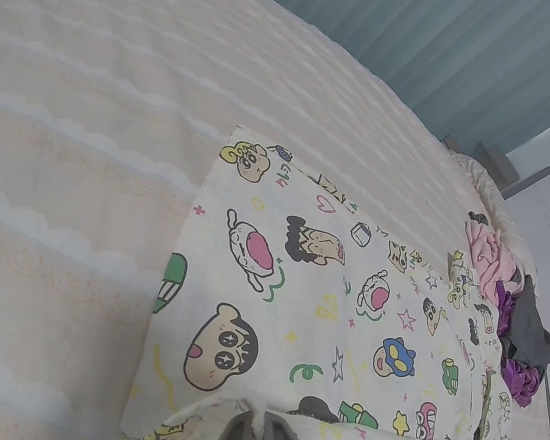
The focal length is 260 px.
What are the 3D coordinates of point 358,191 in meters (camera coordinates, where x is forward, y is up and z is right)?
(0.332, 0.037, 0.104)

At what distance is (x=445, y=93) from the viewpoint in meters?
1.300

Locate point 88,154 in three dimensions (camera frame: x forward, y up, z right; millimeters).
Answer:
(155, 50, -123)

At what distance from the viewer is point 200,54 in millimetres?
316

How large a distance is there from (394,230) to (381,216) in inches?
1.05

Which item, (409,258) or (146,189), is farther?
(409,258)

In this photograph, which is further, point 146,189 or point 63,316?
point 146,189

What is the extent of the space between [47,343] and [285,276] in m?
0.152

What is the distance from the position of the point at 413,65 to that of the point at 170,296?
1.584 metres

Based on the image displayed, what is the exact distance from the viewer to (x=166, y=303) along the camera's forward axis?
130mm

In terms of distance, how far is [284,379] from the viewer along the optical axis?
0.136 m

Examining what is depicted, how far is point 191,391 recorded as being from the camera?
108mm

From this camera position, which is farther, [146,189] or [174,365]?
[146,189]

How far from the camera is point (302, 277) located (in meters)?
0.196

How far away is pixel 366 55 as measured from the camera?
123.9 centimetres

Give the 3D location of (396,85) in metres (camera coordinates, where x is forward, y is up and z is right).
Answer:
(1.324, 0.736, 0.638)

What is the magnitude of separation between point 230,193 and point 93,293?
121 mm

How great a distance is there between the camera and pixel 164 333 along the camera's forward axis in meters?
0.120

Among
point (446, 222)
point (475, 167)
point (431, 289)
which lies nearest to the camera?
point (431, 289)

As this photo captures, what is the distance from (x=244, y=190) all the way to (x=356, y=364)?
163mm

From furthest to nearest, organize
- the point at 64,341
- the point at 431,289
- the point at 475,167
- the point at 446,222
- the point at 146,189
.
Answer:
the point at 475,167 > the point at 446,222 > the point at 431,289 > the point at 146,189 > the point at 64,341

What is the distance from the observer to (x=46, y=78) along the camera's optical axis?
17.0cm

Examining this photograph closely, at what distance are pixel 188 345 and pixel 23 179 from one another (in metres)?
0.141
